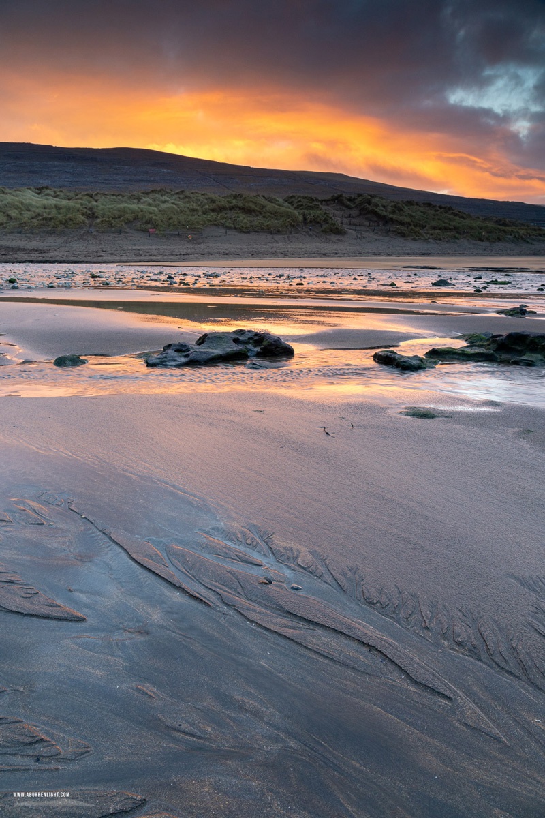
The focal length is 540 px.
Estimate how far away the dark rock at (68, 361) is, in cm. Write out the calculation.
Opposite edges: (53, 362), (85, 359)
Actual size ≈ 28.5 cm
Apparent size = sqrt((85 - 53)^2 + (362 - 359)^2) = 32 px
Distance = focal length * actual size / apparent size = 540 * 28.5 / 32 = 480.9 cm
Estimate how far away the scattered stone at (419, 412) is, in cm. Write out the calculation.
Opposite edges: (400, 411), (441, 417)
Actual size ≈ 26.2 cm
Apparent size = sqrt((441 - 400)^2 + (417 - 411)^2) = 41 px
Distance = focal length * actual size / apparent size = 540 * 26.2 / 41 = 345.1 cm
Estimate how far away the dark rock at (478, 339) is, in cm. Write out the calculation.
Opposite edges: (460, 337), (492, 334)
Actual size ≈ 35.9 cm
Apparent size = sqrt((492 - 460)^2 + (337 - 334)^2) = 32 px
Distance = focal length * actual size / apparent size = 540 * 35.9 / 32 = 605.8 cm
